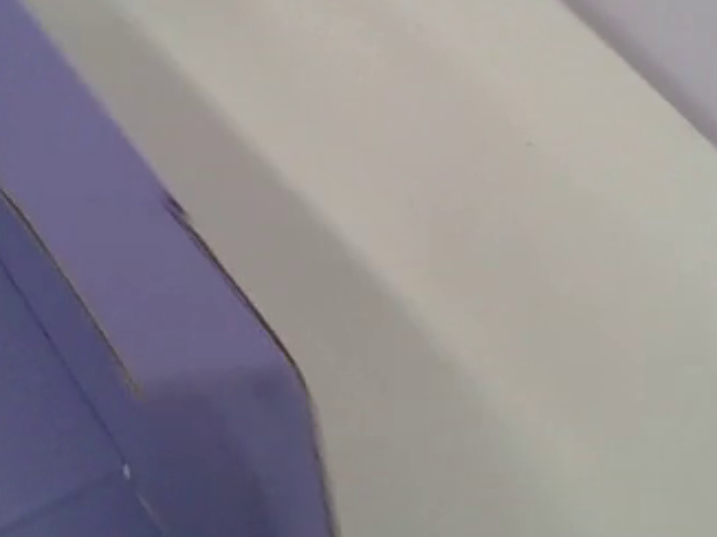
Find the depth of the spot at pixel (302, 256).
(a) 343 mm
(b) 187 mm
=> a
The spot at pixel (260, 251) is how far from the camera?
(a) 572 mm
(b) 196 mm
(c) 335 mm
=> c
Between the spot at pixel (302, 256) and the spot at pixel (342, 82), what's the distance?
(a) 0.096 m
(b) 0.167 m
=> a
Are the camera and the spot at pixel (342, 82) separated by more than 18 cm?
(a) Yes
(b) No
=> a
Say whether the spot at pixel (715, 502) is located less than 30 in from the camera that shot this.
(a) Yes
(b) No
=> a
